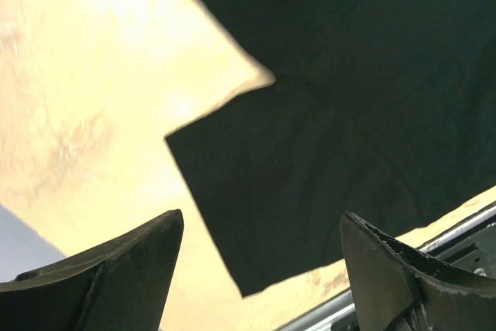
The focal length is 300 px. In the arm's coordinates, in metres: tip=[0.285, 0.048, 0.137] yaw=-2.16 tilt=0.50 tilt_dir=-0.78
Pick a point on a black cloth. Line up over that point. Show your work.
Black cloth: at (412, 106)
Going straight down, the gripper lands at: (253, 149)
Error right in the picture ~ 0.141 m
Error up in the picture ~ 0.037 m
Picture right, in the arm's axes = (cos(yaw), sin(yaw)) = (cos(-2.16), sin(-2.16)) = (-0.556, -0.831)
Picture up, in the arm's axes = (-sin(yaw), cos(yaw)) = (0.831, -0.556)
Move = error right * picture right + error up * picture up = 0.141 * (-0.556, -0.831) + 0.037 * (0.831, -0.556) = (-0.048, -0.138) m
Target = tip + move = (0.285, 0.048) + (-0.048, -0.138) = (0.237, -0.090) m
Length of the move = sqrt((-0.048)**2 + (-0.138)**2) = 0.146 m
Lined up before moving (within 0.02 m)? 0.146 >= 0.02, so no
